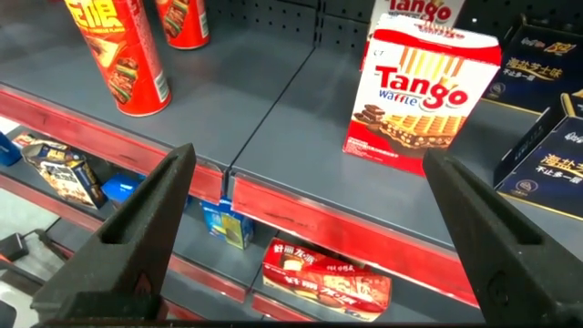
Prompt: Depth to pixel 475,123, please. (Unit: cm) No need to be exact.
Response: about 40 cm

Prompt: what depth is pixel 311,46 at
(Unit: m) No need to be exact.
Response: about 0.50 m

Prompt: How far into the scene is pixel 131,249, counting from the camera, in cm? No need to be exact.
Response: about 8 cm

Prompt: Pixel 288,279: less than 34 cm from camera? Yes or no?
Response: no

